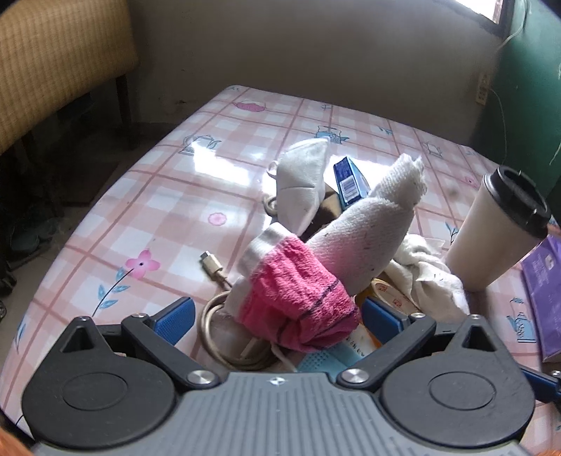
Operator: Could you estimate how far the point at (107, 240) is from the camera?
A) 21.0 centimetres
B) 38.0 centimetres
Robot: A)
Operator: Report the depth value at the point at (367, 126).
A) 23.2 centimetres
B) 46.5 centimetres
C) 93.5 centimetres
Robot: B)
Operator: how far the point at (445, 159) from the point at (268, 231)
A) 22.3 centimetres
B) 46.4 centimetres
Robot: B)
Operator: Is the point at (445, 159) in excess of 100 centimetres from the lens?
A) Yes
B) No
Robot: B)
